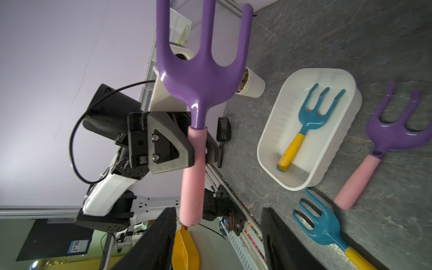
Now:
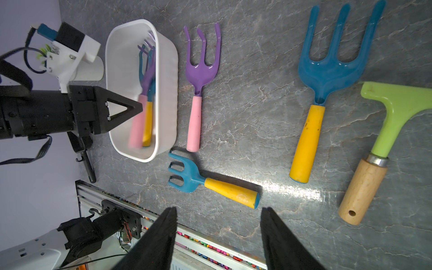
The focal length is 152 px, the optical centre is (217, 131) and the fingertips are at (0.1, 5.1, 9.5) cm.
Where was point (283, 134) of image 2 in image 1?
out of view
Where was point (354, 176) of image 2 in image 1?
out of view
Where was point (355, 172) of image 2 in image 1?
out of view
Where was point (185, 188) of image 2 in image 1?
[311, 234]
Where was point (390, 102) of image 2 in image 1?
out of view
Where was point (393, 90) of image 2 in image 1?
out of view
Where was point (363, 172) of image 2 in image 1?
out of view
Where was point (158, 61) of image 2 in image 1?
[344, 113]
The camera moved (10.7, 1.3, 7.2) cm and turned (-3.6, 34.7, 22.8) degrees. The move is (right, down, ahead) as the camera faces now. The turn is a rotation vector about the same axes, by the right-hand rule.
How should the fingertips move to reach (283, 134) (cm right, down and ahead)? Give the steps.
In image 1: out of view, so can't triangulate
Estimated depth ≈ 23.9 cm
Right of the camera = (x - centre x) × depth / focal length = (283 - 217) × 23.9 / 152 = 10.4 cm
Down from the camera = (y - centre y) × depth / focal length = (134 - 131) × 23.9 / 152 = 0.5 cm
From the fingertips = (right, down, depth) - fingertips = (10.4, 0.5, 23.9) - (0.1, 5.1, 9.5) = (10.3, -4.6, 14.4) cm
Between the fingers? no
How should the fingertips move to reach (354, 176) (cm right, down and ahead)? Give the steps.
In image 1: out of view, so can't triangulate
Estimated depth ≈ 18.7 cm
Right of the camera ≈ 17.0 cm
Down from the camera ≈ 5.3 cm
From the fingertips = (right, down, depth) - fingertips = (17.0, 5.3, 18.7) - (0.1, 5.1, 9.5) = (16.9, 0.2, 9.2) cm
Between the fingers? no
